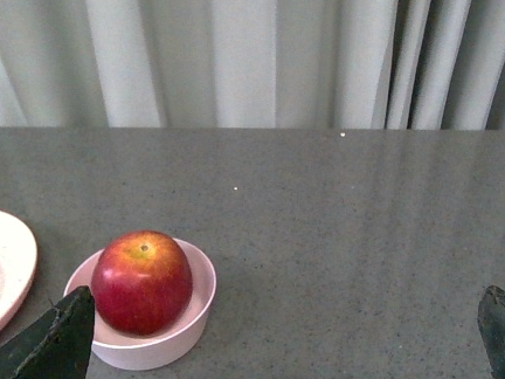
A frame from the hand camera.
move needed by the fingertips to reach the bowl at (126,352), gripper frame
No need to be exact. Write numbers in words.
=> Left by ten centimetres, down by twenty centimetres, forward by sixteen centimetres
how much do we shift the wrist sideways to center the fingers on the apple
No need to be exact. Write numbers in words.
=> Left by nine centimetres
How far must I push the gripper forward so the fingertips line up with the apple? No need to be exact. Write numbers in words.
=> Nineteen centimetres
